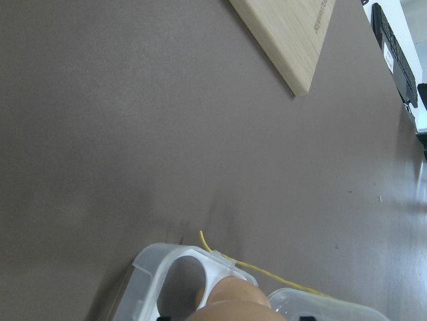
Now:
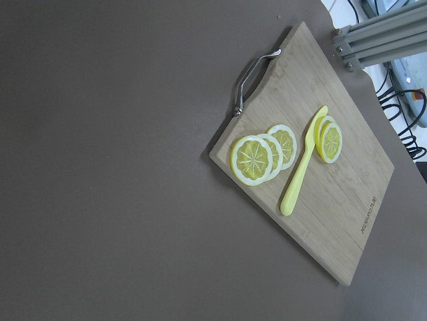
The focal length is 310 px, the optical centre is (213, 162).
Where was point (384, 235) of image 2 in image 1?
[339, 64]
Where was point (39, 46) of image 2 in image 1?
out of view
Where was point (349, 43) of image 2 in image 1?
out of view
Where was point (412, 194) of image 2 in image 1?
[361, 33]
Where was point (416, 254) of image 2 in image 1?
[372, 106]
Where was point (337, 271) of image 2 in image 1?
[291, 63]
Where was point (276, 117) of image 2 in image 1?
out of view
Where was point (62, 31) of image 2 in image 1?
out of view
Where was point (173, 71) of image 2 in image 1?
out of view
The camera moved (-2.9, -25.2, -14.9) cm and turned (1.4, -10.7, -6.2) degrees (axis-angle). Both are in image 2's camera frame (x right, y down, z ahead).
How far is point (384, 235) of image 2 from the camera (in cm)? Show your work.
Match in image 1: (339, 64)
Lens distortion: small
Corrected for the turn = (339, 64) rotated by (-1.4, 10.7, 6.2) degrees = (423, 81)
Parallax in y = 81 - 235 = -154 px
Pixels from centre = 81 - 162 = -81 px
Depth = (focal length * move down - pixels from centre * move ahead) / parallax = (310 * (-25.2) - (-81) * (-14.9)) / (-154) = (-7812 - 1206.9) / (-154) = -9018.9 / (-154) = 58.6 cm
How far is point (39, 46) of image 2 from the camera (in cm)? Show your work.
Match in image 1: out of view, so can't triangulate
Depth ≈ 25.9 cm
